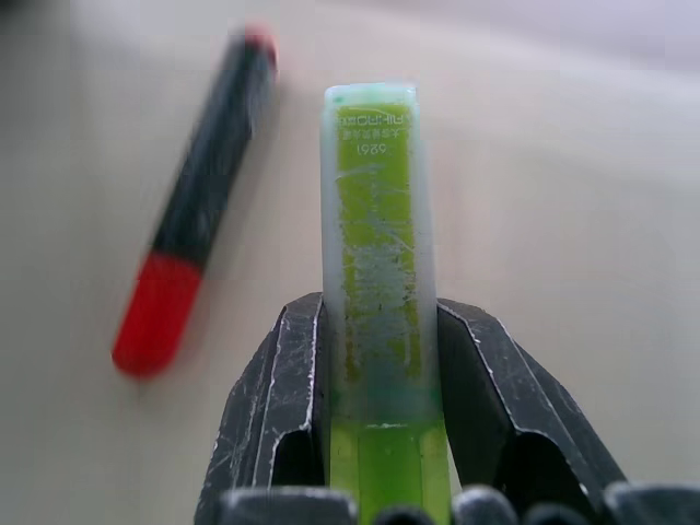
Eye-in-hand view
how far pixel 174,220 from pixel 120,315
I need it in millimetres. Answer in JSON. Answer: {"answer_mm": 32}
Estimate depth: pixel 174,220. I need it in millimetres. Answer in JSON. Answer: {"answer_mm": 130}
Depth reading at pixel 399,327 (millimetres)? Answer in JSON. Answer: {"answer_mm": 83}
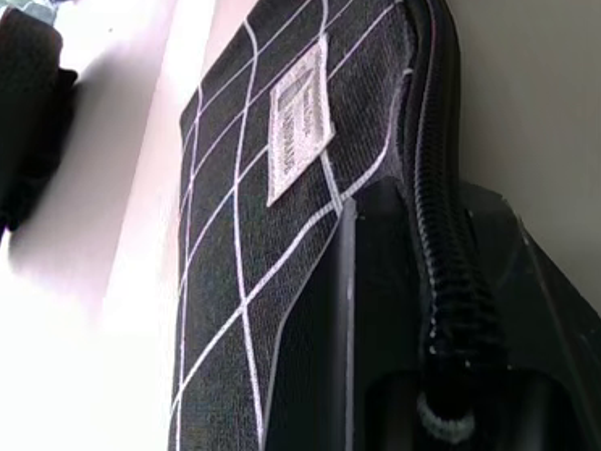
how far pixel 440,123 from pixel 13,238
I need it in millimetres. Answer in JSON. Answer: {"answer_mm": 481}
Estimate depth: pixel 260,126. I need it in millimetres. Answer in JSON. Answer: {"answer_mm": 173}
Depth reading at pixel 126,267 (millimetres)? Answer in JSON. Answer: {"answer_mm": 277}
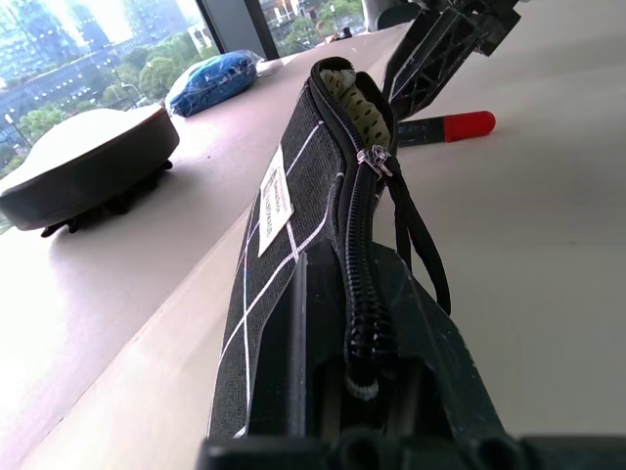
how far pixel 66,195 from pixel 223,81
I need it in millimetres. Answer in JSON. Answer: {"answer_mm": 352}
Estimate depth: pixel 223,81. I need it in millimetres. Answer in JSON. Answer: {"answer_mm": 608}
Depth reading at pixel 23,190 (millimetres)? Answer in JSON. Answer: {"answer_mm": 328}
